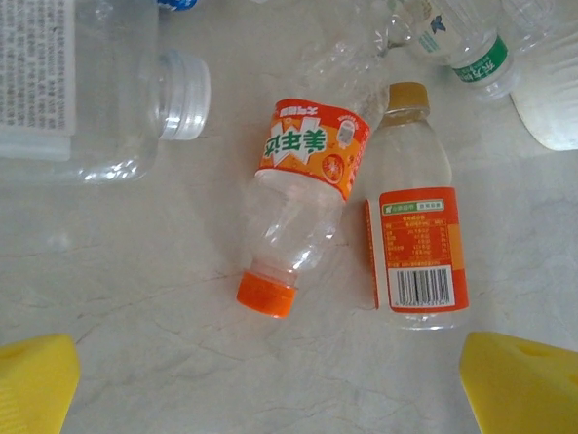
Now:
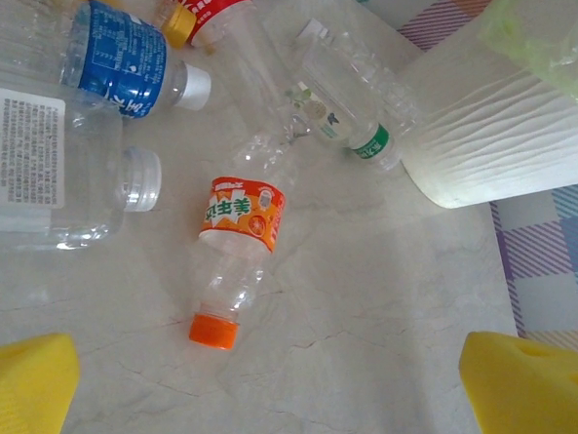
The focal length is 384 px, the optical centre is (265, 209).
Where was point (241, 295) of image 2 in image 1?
[304, 255]
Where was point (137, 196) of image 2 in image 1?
[178, 120]
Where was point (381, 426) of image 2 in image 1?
[442, 397]
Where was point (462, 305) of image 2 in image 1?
[551, 267]
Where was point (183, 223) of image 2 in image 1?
[236, 156]
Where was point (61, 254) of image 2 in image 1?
[84, 189]
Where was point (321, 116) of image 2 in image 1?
[425, 19]
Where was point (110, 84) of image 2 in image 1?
out of view
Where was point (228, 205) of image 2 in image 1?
[296, 138]
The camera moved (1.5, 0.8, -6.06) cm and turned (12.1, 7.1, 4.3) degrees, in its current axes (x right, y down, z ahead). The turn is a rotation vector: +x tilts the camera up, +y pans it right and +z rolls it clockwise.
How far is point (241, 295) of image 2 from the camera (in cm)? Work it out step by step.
Match in image 1: (304, 255)
Lens distortion: small
Without the rotation = (304, 255) rotated by (-12.1, -7.1, -4.3) degrees = (264, 339)
Parallax in y = 339 - 295 = 44 px
Pixels from centre = 339 - 209 = 130 px
Depth = (focal length * move down - pixels from centre * move ahead) / parallax = (384 * 0.8 - 130 * (-6.06)) / 44 = (307.2 - (-787.8)) / 44 = 1095 / 44 = 24.9 cm
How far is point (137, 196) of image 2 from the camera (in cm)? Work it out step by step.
Match in image 1: (178, 120)
Lens distortion: small
Without the rotation = (178, 120) rotated by (-12.1, -7.1, -4.3) degrees = (125, 210)
Parallax in y = 210 - 196 = 14 px
Pixels from centre = 210 - 209 = 1 px
Depth = (focal length * move down - pixels from centre * move ahead) / parallax = (384 * 0.8 - 1 * (-6.06)) / 14 = (307.2 - (-6.06)) / 14 = 313.26 / 14 = 22.4 cm
